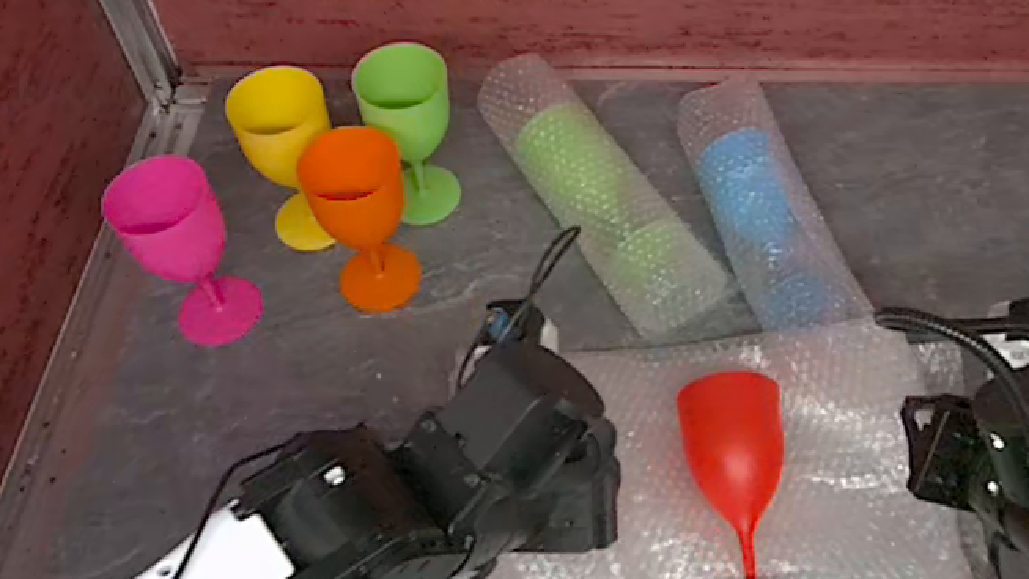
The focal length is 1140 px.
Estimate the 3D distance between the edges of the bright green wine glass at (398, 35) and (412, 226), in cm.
20.2
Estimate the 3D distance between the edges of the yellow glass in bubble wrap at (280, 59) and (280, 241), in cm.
19.6
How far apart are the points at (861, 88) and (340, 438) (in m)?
0.819
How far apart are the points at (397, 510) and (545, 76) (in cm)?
66.0
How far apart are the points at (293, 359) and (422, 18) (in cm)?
38.9
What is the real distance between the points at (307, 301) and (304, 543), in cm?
58.8
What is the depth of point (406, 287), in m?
1.069
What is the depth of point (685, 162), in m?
1.128
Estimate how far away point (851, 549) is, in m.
0.876
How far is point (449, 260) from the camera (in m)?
1.087
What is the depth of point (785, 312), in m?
0.972
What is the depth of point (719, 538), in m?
0.879
